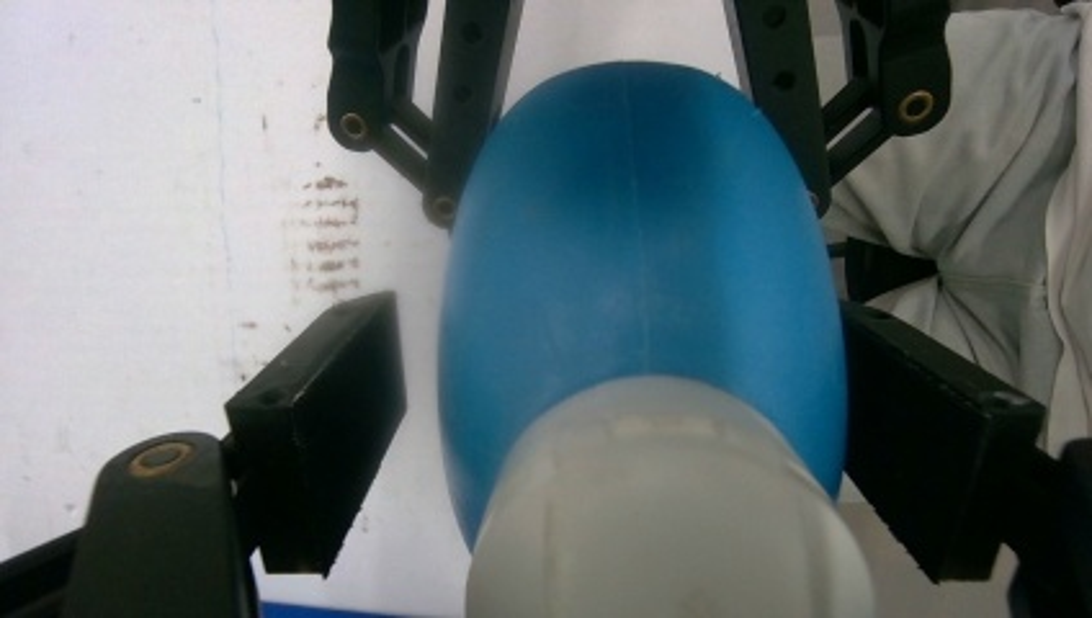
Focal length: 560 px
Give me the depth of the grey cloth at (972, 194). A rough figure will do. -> 41cm from the camera.
